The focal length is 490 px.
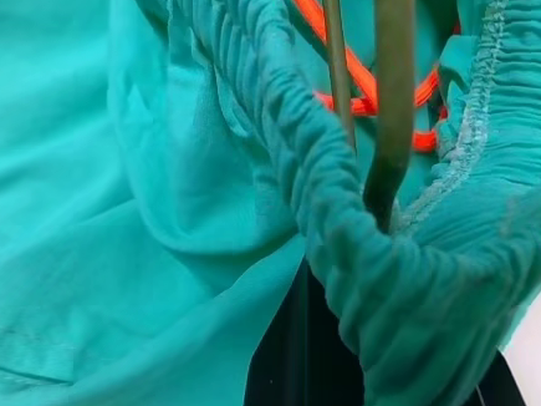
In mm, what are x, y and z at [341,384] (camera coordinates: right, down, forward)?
(9, 23, 60)

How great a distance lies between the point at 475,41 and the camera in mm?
108

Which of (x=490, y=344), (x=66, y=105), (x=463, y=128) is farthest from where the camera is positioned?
(x=66, y=105)

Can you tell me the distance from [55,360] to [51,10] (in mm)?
101

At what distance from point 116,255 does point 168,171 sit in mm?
25

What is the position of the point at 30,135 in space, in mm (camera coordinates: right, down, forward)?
(-67, -19, 142)

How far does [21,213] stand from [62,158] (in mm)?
18

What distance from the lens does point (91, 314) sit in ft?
0.398

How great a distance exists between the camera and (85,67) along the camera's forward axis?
0.145 m

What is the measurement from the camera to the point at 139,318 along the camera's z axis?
0.120 m

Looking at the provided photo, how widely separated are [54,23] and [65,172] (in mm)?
48

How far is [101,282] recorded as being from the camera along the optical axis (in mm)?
123

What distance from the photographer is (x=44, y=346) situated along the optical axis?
11.9 cm

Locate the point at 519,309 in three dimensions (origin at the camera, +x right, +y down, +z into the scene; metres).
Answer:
(0.032, 0.014, 0.061)

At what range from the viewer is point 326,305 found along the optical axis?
0.068 m

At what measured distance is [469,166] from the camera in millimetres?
93

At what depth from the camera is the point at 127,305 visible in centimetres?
12.2

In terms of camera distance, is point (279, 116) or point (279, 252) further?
point (279, 252)

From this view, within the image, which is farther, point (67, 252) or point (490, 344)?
point (67, 252)

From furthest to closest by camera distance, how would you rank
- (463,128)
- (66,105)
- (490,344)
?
(66,105), (463,128), (490,344)

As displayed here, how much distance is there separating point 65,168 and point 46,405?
0.060 meters

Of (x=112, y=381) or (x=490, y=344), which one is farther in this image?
(x=112, y=381)

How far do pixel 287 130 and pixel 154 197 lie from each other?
6.5 cm
